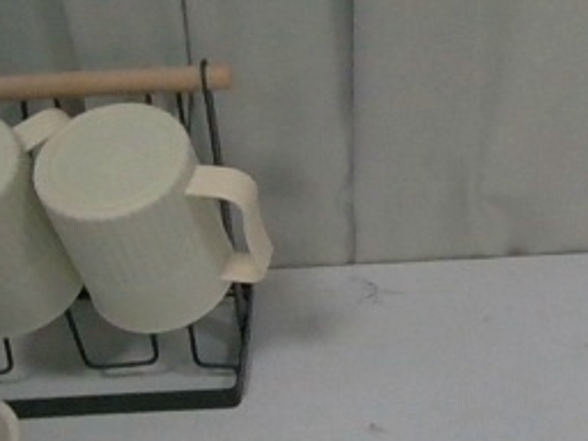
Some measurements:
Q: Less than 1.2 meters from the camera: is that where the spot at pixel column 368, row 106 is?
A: yes
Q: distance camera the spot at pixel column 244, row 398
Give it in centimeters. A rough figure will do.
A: 53
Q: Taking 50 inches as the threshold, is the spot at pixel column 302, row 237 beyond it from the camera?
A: no
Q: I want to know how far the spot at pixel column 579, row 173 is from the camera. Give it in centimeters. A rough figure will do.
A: 60
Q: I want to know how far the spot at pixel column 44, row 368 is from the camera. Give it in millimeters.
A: 554
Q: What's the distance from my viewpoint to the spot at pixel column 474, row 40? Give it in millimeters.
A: 539
